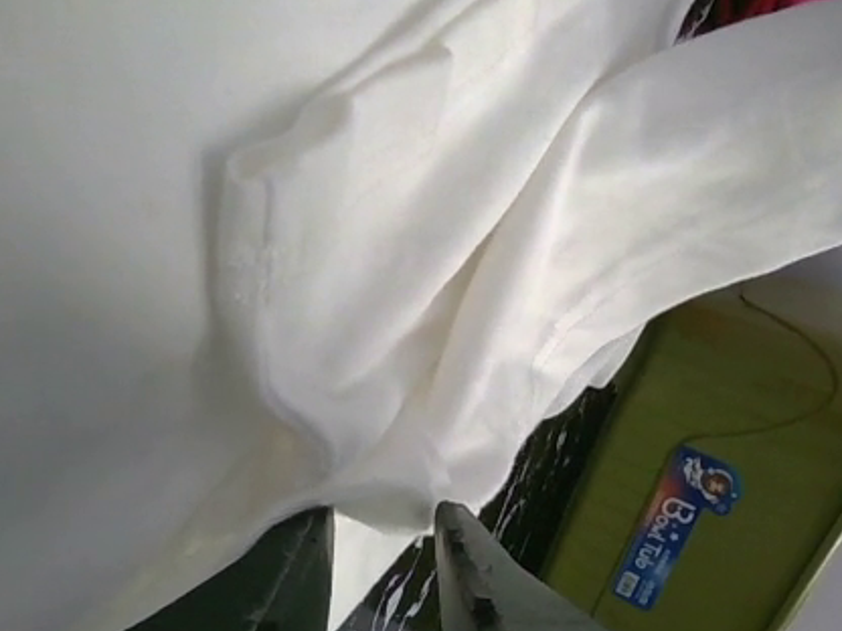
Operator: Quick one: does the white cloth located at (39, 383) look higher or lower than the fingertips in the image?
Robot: Higher.
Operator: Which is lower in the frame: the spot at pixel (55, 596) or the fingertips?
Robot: The spot at pixel (55, 596).
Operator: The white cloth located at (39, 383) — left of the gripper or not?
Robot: Yes.
